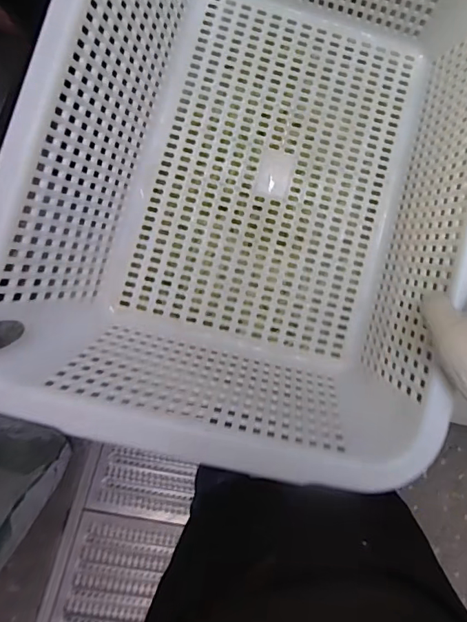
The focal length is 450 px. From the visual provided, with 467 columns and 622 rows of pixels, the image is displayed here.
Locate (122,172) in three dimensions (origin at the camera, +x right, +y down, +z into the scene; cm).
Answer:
(-11.8, -16.4, 52.6)

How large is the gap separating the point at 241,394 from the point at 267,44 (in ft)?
1.384

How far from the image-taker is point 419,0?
0.437 metres

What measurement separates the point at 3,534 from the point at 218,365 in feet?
1.909

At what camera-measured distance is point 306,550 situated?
50.9 centimetres

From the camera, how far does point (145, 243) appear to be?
1.856 ft

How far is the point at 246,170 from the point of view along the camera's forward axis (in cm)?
54.6

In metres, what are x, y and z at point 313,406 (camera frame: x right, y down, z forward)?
(0.090, 0.092, 0.480)

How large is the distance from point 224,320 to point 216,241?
96 millimetres

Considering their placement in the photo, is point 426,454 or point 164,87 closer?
point 426,454

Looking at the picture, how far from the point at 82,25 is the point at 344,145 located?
31.0 centimetres

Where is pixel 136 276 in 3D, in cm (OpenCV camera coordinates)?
(-10.6, -5.0, 57.4)

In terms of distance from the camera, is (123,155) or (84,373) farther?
(123,155)

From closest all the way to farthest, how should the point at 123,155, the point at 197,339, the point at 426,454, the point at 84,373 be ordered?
the point at 426,454
the point at 84,373
the point at 123,155
the point at 197,339

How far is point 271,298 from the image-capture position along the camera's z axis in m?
0.563

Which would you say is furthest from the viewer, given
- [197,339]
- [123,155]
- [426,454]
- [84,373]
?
[197,339]

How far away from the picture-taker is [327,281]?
0.554 m

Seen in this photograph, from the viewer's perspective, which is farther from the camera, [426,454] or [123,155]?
[123,155]

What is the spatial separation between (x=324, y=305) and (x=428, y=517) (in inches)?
43.15

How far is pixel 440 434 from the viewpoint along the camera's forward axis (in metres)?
0.386

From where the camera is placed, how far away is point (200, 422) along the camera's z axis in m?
0.342

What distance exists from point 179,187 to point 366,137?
9.61 inches

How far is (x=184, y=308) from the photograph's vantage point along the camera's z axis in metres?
0.572
